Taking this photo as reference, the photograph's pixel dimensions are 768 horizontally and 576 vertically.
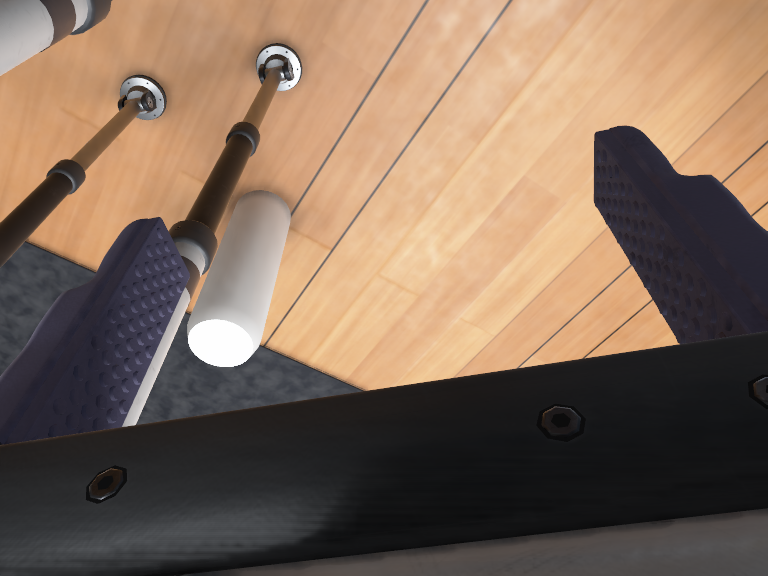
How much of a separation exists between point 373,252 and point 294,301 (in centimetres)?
27.8

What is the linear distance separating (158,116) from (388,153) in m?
0.522

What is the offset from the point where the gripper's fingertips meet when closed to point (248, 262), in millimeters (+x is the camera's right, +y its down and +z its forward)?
(-274, -31, 1028)

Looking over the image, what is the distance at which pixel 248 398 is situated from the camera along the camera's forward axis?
6.067ft

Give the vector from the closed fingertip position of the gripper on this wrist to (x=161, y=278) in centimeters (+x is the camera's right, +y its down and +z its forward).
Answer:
(-5.4, 1.8, -0.5)

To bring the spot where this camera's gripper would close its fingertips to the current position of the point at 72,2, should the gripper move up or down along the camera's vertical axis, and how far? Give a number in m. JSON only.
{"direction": "up", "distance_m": 0.209}

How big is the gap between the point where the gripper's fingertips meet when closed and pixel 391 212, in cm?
131.7

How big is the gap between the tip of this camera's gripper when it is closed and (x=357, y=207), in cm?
131.1

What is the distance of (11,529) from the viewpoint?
0.063 m

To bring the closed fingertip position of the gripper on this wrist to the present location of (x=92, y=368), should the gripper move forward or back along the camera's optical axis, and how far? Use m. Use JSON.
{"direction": "back", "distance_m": 0.038}

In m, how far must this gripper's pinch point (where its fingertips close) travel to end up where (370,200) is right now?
1.300

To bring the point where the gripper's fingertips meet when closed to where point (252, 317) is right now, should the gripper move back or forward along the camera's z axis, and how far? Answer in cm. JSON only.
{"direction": "forward", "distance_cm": 92.8}

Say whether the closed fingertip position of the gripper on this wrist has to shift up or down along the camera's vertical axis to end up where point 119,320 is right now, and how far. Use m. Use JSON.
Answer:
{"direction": "down", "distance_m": 0.028}

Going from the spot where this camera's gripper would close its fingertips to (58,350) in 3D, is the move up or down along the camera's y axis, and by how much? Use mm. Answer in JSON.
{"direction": "down", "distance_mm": 33}

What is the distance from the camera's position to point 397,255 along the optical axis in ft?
5.038

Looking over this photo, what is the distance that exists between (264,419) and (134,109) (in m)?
1.290

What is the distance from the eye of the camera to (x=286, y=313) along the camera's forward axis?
1.654 meters

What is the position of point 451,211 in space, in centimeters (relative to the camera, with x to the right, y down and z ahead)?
(17.0, -19.3, 145.6)

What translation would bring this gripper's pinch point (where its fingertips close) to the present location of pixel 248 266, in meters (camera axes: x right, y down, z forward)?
(-0.272, -0.023, 1.018)

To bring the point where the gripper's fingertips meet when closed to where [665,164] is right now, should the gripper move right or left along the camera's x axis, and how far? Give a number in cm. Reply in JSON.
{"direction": "right", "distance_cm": 6.1}
